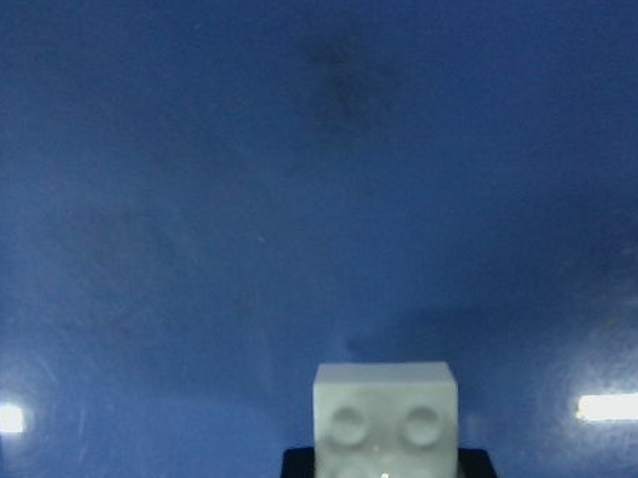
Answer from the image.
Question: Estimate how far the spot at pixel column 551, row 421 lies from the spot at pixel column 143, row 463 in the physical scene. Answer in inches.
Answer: My estimate is 4.4 inches.

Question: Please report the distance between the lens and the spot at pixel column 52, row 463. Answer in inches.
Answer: It's about 7.3 inches away.

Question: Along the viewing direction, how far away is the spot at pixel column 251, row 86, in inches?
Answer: Depth: 6.4 inches.

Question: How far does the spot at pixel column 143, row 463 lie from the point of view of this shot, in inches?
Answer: Roughly 7.3 inches.

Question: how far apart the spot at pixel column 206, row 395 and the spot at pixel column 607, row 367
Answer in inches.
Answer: Best guess: 4.1 inches.

